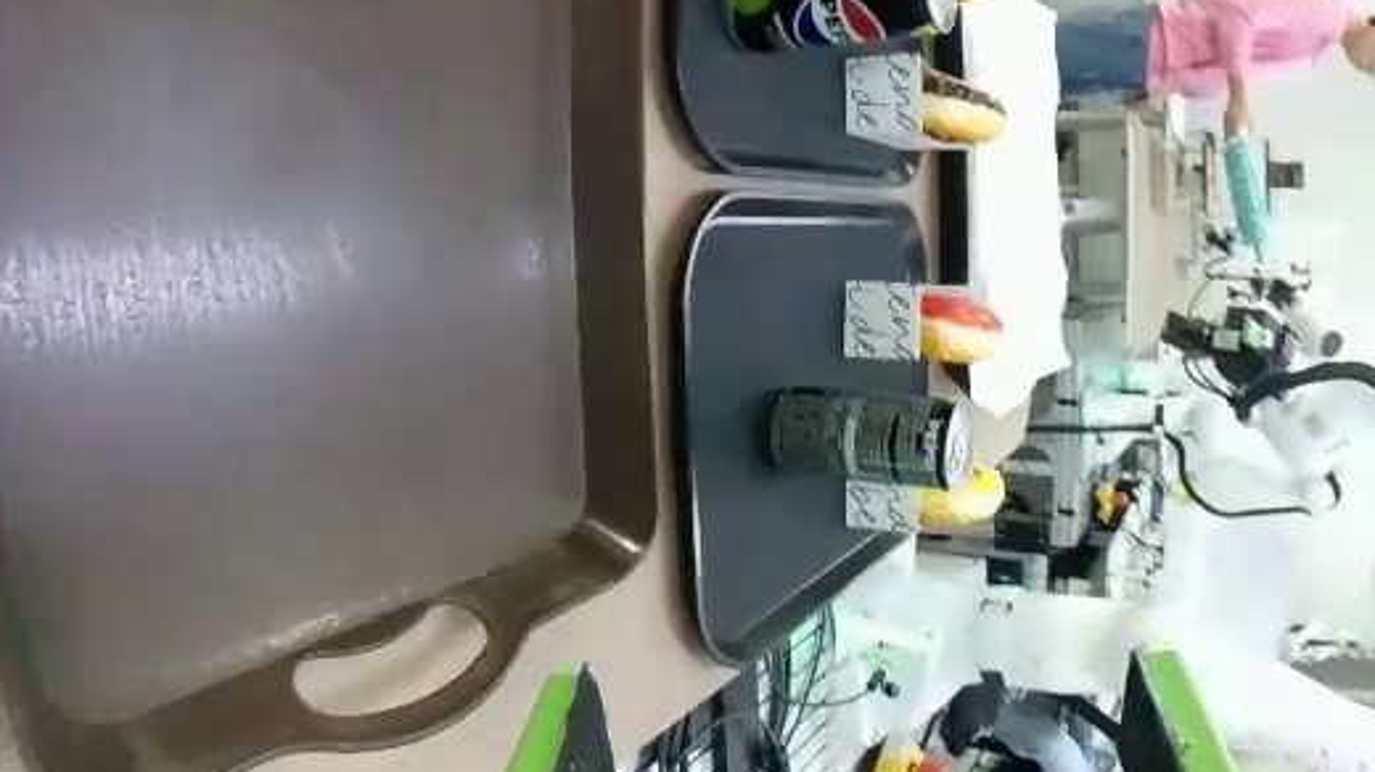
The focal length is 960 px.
(1) Does the paper located at [881, 310] surpass 7 centimetres in width?
Solution: Nope
(2) In this picture, how far from the camera is the paper located at [881, 310], in centimetres?
Solution: 63.5 centimetres
